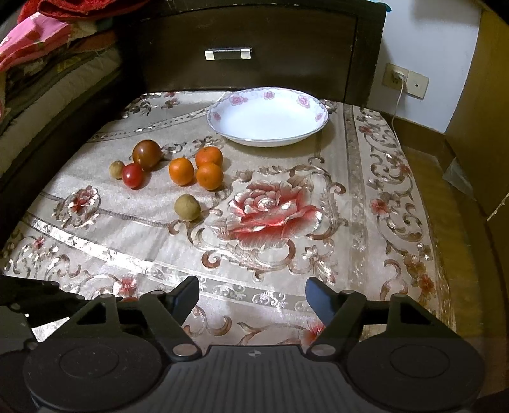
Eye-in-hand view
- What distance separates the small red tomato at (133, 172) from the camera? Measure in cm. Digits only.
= 26.9
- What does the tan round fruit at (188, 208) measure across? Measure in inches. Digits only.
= 1.0
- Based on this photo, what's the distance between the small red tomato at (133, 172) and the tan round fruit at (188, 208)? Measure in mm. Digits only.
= 108
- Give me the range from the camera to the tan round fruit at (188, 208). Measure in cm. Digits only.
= 23.4
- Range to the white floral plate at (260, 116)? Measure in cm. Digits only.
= 35.9
